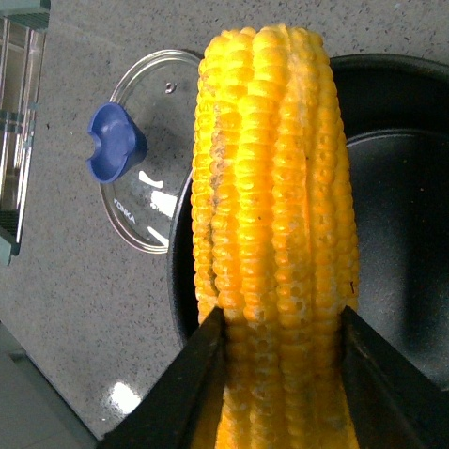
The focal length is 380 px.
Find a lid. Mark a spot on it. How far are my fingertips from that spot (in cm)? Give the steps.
Where the fingertips would meet: pixel (270, 314), depth ~ 10.0 cm
Lid: pixel (158, 91), depth ~ 33.1 cm
Ahead = object depth - fingertip depth = 33.1 - 10.0 = 23.1 cm
Right of the fingertips ~ -8.1 cm
Down from the fingertips ~ -14.6 cm
Straight-line distance = sqrt(ahead**2 + right**2 + down**2) = sqrt(23.1**2 + (-8.1)**2 + (-14.6)**2) = 28.5 cm
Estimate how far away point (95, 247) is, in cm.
40.1
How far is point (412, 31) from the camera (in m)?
0.196
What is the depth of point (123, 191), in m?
0.366
